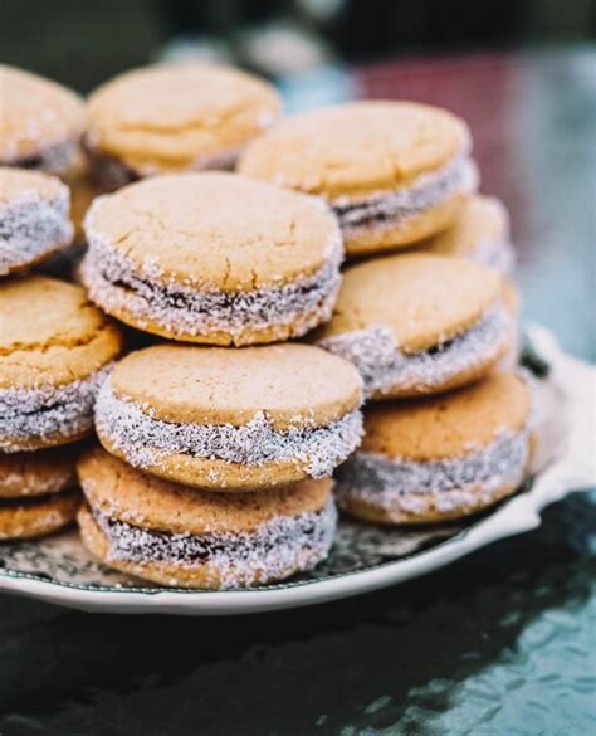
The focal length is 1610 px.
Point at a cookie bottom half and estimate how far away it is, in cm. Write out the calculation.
Location: (211, 550)
Endpoints: (91, 550), (330, 547)
Apparent size = sqrt((330 - 91)^2 + (550 - 547)^2) = 239 px
Real size: about 5.4 cm
Depth = focal length * real size / apparent size = 1610 * 5.4 / 239 = 36.4 cm
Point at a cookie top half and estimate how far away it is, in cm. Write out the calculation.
Location: (214, 230)
Endpoints: (86, 220), (340, 240)
Apparent size = sqrt((340 - 86)^2 + (240 - 220)^2) = 255 px
Real size: about 5.9 cm
Depth = focal length * real size / apparent size = 1610 * 5.9 / 255 = 37.3 cm
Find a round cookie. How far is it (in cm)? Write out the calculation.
Location: (231, 414)
Endpoints: (96, 414), (360, 414)
Apparent size = 360 - 96 = 264 px
Real size: about 5.7 cm
Depth = focal length * real size / apparent size = 1610 * 5.7 / 264 = 34.8 cm
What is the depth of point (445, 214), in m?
0.418
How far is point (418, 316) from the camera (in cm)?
38.7
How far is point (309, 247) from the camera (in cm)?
37.3
